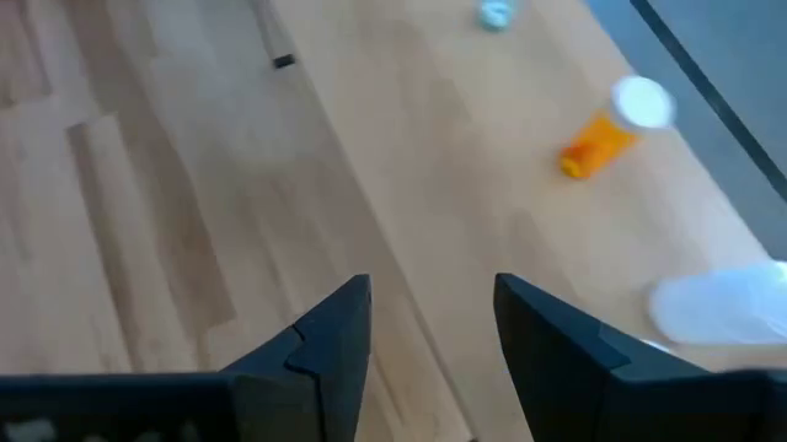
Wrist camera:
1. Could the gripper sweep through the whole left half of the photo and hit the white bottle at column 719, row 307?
no
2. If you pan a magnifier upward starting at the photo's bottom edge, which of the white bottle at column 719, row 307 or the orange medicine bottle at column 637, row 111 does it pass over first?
the white bottle
